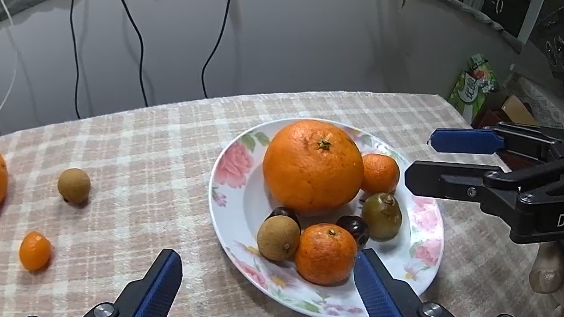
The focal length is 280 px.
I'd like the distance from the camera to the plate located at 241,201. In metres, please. 0.196 metres, roughly.
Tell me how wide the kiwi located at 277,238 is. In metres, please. It's about 0.025 metres across.
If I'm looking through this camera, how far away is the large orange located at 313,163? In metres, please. About 0.177 metres.
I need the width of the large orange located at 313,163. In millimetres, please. roughly 69 millimetres
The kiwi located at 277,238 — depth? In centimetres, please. Close to 15.8 centimetres.
